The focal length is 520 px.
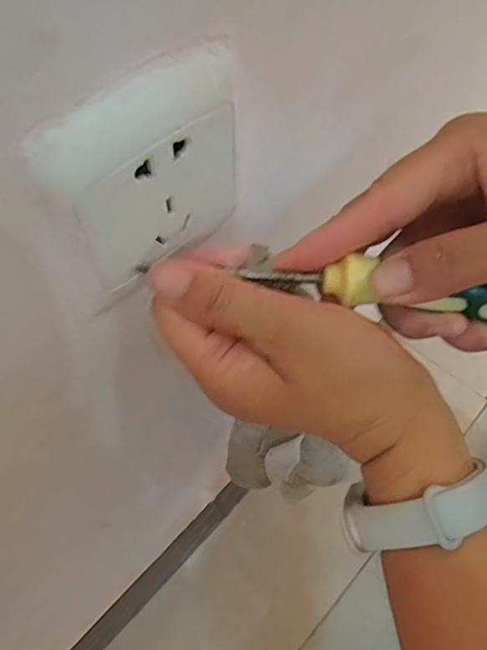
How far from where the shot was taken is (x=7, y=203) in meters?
0.152

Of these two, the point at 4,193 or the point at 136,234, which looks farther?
the point at 136,234

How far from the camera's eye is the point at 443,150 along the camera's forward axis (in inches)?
7.10

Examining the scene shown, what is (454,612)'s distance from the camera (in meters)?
0.175

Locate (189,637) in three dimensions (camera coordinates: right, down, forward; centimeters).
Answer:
(-5.9, 33.8, 55.9)

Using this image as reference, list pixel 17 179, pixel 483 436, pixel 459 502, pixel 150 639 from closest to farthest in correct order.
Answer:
pixel 17 179
pixel 459 502
pixel 150 639
pixel 483 436

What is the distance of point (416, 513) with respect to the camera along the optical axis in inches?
7.12

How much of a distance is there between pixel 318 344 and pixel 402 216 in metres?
0.058

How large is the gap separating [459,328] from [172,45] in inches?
5.70

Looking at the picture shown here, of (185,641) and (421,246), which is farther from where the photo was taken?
(185,641)

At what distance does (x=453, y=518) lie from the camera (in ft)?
0.583

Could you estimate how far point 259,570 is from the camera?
587mm

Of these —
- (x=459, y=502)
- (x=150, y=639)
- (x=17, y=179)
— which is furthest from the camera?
(x=150, y=639)

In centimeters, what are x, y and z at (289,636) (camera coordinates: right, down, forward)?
(5.0, 33.4, 55.4)

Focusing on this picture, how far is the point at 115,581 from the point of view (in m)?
0.475

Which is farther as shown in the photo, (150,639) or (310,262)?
(150,639)

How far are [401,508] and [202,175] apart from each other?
0.144 m

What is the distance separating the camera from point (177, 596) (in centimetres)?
57.8

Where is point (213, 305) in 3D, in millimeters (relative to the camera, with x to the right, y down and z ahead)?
(-11, -7, 189)

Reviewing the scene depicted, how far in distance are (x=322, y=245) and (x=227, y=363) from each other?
5.7 cm

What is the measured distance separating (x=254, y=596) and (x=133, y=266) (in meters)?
0.499

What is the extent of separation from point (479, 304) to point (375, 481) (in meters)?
0.077

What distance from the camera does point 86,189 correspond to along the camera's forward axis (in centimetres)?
16.2
